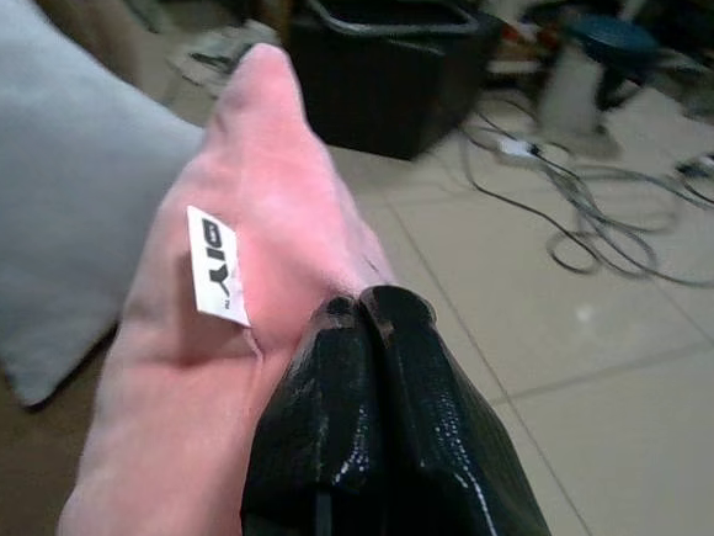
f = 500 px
Query: Tell me the width of the small white tag near (217, 265) in the real world.
Result: 0.012 m.
Query: depth from camera for the small white tag near (217, 265)
Result: 0.126 m.
